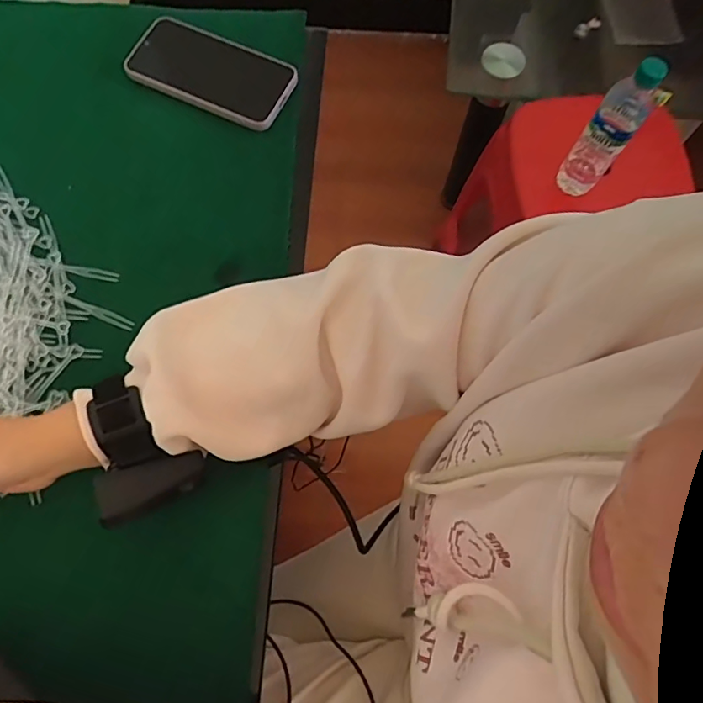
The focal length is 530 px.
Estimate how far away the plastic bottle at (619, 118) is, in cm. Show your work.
Opposite edges: (662, 58), (563, 192)
Actual span parallel to the image plane ≈ 23.8 cm
Span in pixels = √((662 − 563)² + (192 − 58)²) = 167 px
Distance from the camera = focal length × actual span ÷ span in pixels = 530 × 23.8 ÷ 167 = 75.5 cm
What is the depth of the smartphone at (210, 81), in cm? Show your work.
Opposite edges: (137, 40), (287, 101)
Actual span parallel to the image plane ≈ 16.0 cm
Span in pixels = √((287 − 137)² + (101 − 40)²) = 162 px
Distance from the camera = focal length × actual span ÷ span in pixels = 530 × 16.0 ÷ 162 = 52.3 cm
